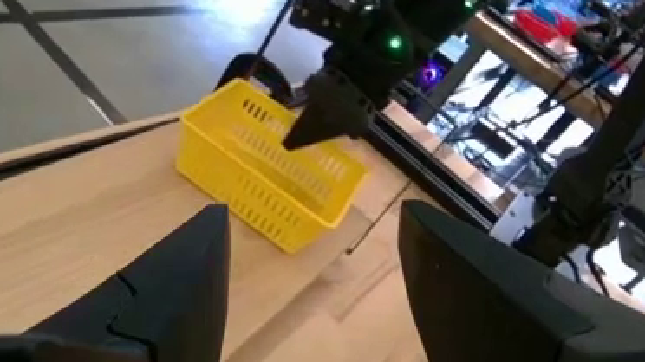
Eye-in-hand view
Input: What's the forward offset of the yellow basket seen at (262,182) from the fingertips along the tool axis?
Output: 12.9 in
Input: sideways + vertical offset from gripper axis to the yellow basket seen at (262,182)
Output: 0.4 in to the left; 5.7 in down
